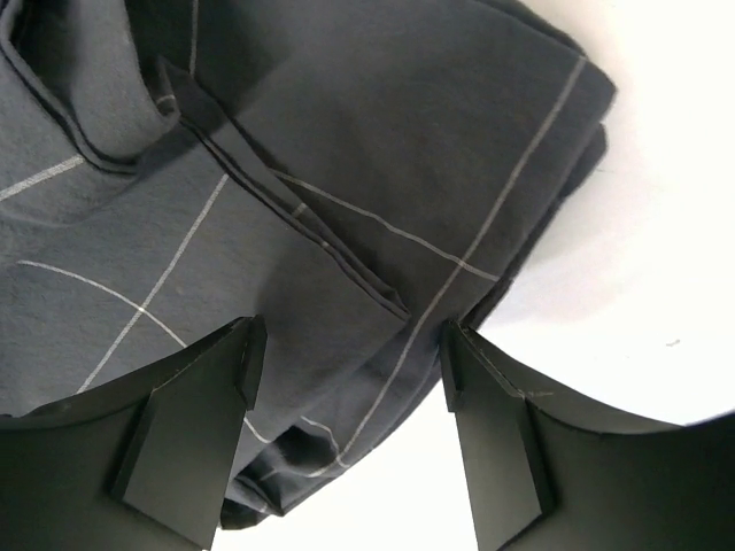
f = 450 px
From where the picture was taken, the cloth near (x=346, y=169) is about 13.2 cm away.
